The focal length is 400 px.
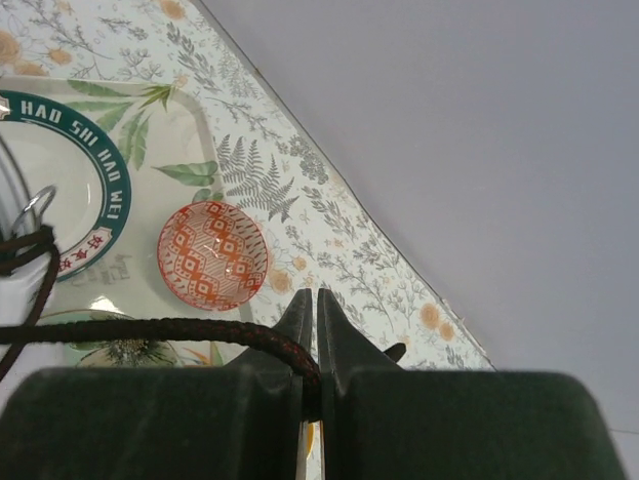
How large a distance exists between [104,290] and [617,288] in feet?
1.878

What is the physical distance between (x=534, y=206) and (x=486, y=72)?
0.166 m

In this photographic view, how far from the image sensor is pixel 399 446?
29mm

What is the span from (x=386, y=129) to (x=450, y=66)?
121mm

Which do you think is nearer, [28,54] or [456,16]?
[456,16]

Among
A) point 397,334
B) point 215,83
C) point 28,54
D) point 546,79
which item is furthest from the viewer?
point 397,334

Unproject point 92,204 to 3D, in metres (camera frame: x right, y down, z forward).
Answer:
(-0.236, -0.037, 0.417)

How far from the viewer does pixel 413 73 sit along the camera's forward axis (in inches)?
18.22

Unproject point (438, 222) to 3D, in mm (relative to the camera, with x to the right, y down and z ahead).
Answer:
(169, -25, 572)

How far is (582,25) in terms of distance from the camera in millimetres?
343

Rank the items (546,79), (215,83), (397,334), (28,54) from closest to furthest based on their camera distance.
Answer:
(546,79), (28,54), (215,83), (397,334)

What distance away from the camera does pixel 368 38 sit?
472 millimetres

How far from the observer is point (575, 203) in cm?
43.7

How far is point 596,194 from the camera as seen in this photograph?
1.370 feet

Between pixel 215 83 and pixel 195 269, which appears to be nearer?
pixel 195 269

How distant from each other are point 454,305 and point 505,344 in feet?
0.323

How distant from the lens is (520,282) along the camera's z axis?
1.796ft

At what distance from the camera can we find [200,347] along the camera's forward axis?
443 mm

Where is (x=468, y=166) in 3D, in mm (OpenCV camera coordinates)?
(181, -89, 492)

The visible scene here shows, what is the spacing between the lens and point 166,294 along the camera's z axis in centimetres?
43.8

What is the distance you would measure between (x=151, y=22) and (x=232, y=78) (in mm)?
119

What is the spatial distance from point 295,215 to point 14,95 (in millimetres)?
331

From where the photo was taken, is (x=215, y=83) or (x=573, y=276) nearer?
(x=573, y=276)
